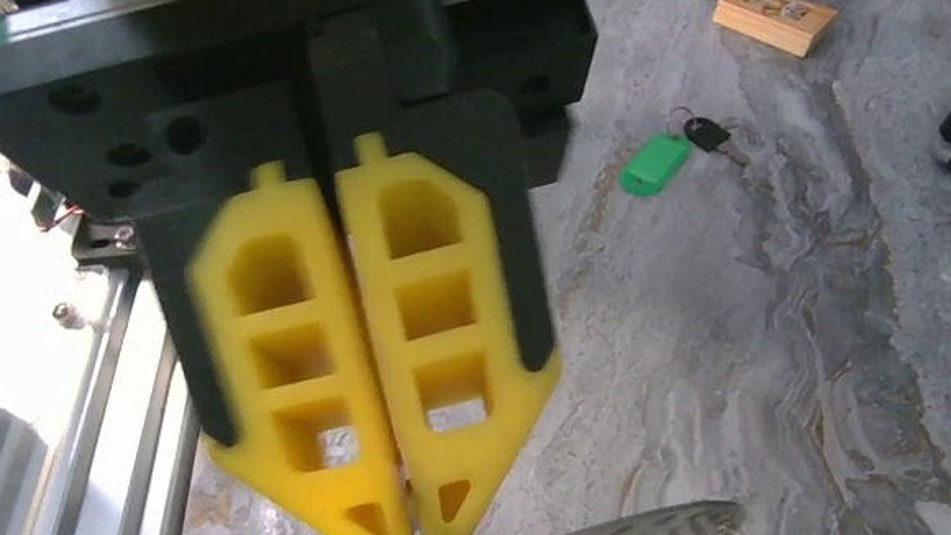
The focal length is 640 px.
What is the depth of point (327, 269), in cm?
8.7
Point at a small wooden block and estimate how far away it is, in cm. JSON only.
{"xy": [771, 15], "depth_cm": 36.8}
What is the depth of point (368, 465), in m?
0.090
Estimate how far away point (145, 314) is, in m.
0.324
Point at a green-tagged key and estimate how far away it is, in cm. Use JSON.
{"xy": [653, 164], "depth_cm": 33.3}
